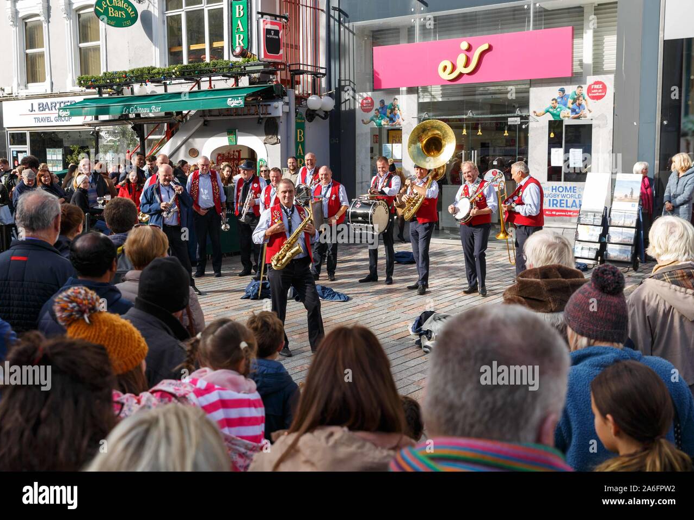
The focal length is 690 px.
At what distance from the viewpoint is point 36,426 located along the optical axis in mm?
1944

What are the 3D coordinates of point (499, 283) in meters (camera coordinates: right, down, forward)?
(2.44, 0.37, 11.02)

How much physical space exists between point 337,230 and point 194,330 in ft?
22.7

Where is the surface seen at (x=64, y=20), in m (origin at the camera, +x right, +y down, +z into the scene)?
(-8.09, -6.86, 19.82)

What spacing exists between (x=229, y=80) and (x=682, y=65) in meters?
9.75

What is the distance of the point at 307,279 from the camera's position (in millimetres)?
7310

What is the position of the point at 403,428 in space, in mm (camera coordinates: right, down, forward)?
(185, 559, 2287)

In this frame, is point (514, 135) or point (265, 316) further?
point (514, 135)

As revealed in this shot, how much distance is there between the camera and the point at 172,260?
4001 millimetres

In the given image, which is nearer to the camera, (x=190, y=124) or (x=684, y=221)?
(x=684, y=221)

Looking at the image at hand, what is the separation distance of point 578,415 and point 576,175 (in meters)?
11.4

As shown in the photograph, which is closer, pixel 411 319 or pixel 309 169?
pixel 411 319

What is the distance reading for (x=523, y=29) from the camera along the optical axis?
1384 cm

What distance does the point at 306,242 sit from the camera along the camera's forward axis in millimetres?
7310

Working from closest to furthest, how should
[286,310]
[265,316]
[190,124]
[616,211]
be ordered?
[265,316], [286,310], [616,211], [190,124]

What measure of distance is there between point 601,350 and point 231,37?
14897mm

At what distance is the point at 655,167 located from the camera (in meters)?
12.6

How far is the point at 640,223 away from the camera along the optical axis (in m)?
11.8

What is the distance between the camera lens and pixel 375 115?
53.4ft

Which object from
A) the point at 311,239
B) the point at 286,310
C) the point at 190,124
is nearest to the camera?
the point at 311,239

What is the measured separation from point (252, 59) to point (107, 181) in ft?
16.3

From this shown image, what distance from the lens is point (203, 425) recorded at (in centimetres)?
172

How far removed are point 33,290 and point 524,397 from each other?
360cm
